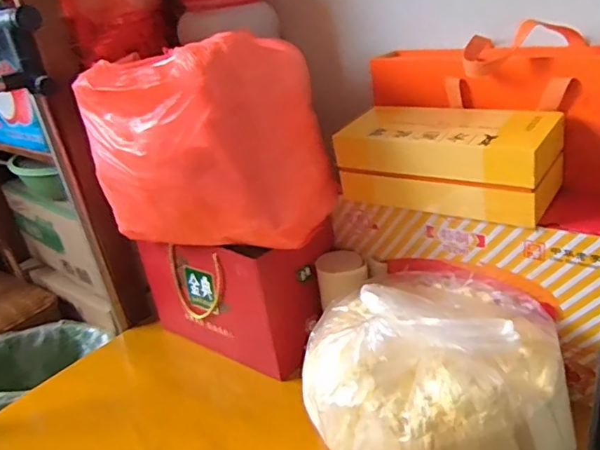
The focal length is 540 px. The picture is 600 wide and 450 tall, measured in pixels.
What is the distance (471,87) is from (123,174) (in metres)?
0.49

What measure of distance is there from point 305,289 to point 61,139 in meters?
0.46

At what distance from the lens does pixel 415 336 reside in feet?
1.93

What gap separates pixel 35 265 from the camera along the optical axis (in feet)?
4.62

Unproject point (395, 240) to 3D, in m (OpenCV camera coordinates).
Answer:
(0.141, 0.022, 0.767)

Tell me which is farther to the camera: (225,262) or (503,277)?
(225,262)

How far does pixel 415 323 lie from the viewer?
0.63 meters

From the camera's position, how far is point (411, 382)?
570mm

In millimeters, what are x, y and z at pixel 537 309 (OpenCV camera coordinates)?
(302, 107, 652)

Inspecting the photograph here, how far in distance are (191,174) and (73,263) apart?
674 mm

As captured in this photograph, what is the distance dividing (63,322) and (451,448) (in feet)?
3.19

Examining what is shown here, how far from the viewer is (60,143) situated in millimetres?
901

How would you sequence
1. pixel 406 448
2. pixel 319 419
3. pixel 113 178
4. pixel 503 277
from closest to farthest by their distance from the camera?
pixel 406 448 < pixel 319 419 < pixel 503 277 < pixel 113 178

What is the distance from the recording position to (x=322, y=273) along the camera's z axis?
2.622 feet

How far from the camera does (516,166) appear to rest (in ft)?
1.95

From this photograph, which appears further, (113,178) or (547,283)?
(113,178)

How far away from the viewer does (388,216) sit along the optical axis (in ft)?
2.46

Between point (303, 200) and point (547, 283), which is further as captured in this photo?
point (303, 200)

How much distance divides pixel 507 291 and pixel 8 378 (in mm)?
959

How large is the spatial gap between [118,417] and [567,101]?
2.539 feet

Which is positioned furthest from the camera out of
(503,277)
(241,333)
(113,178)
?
(241,333)

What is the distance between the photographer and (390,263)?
80.8 centimetres

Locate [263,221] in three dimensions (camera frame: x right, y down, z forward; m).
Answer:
(-0.044, -0.004, 0.685)
